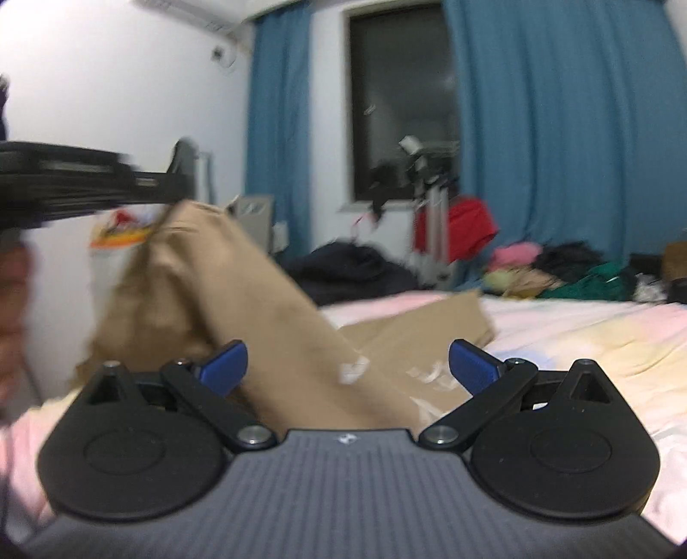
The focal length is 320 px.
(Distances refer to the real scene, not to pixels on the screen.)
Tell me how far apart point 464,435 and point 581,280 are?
1379 mm

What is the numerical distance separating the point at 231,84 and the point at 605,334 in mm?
2395

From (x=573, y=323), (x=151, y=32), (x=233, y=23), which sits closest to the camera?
(x=573, y=323)

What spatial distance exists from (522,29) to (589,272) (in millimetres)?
1345

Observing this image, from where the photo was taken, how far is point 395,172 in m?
1.927

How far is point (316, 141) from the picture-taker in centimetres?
198.2

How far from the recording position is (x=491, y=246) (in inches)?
58.26

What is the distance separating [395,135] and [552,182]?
1.003 m

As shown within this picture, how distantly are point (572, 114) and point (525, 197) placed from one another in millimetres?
555

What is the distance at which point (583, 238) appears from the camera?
133.1 centimetres

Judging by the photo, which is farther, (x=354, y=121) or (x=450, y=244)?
(x=354, y=121)

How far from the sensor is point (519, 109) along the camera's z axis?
1.332m

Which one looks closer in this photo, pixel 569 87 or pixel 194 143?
pixel 569 87

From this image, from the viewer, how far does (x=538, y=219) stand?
1.414m

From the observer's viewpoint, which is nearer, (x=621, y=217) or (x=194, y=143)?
(x=621, y=217)

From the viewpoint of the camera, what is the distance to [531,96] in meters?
1.310

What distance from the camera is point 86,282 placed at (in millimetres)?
1099

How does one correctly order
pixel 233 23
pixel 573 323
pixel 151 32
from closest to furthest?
pixel 573 323
pixel 151 32
pixel 233 23

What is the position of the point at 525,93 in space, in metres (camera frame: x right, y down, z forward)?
(0.920, -0.908, 1.300)

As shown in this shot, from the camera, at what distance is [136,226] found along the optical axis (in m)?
1.168

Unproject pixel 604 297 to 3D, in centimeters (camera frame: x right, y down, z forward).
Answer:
(97.3, 11.2, 92.7)

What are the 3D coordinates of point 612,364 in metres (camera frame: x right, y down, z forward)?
(0.423, 0.155, 0.365)

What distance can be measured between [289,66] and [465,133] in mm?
1274
